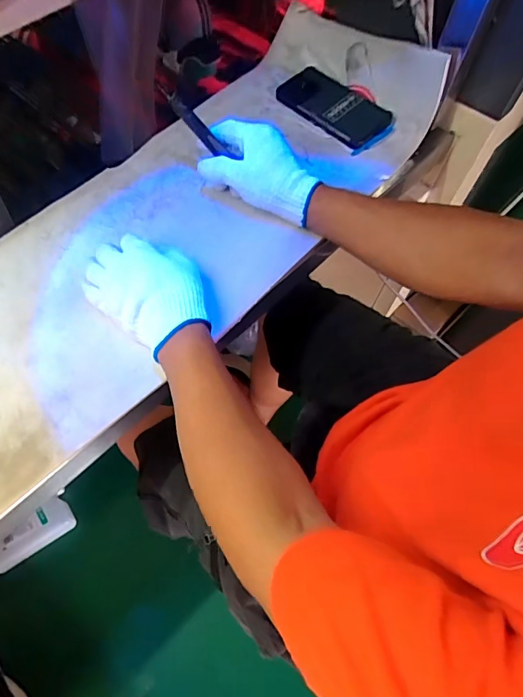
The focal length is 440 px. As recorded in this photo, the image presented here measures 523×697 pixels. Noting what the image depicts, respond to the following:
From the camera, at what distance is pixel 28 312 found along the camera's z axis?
1.640 feet

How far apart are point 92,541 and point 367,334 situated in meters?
0.89

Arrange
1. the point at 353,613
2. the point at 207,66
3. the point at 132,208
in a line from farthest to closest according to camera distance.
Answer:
the point at 207,66
the point at 132,208
the point at 353,613

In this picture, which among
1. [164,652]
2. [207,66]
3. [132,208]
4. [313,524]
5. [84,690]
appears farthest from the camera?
[164,652]

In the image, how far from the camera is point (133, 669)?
0.96 meters

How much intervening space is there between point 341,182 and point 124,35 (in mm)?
335

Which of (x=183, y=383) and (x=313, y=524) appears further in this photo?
(x=183, y=383)

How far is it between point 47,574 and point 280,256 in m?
0.98

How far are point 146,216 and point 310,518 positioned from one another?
17.55 inches

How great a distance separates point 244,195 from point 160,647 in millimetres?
1049

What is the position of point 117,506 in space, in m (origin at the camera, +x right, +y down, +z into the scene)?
(-0.383, 0.421, 1.117)

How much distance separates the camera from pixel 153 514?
69.8cm

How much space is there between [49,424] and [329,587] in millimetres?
332

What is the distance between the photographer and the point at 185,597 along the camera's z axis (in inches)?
43.68

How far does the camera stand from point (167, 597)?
109.0cm

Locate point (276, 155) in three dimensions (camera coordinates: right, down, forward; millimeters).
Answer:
(15, -224, 547)

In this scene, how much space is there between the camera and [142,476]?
23.67 inches

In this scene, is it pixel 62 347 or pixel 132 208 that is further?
pixel 132 208

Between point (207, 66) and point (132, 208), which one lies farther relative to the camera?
point (207, 66)

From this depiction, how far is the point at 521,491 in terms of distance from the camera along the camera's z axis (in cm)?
26.8

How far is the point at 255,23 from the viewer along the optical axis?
2.915ft

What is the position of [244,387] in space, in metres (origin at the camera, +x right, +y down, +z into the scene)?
(-0.045, 0.102, 1.099)

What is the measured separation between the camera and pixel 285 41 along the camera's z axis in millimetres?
756
